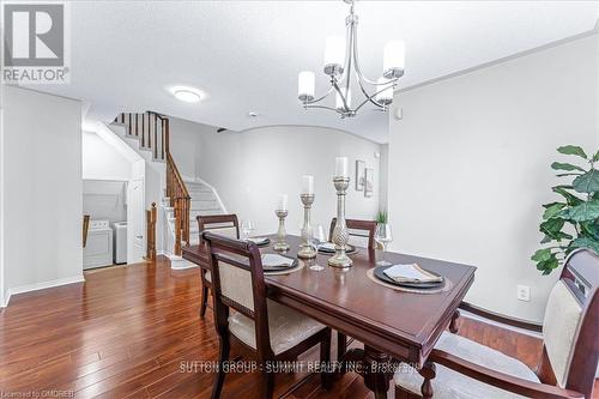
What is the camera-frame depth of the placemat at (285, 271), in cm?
147.4
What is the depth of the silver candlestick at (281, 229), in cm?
209.0
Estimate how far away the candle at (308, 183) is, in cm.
176.1
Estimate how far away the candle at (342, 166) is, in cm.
148.6
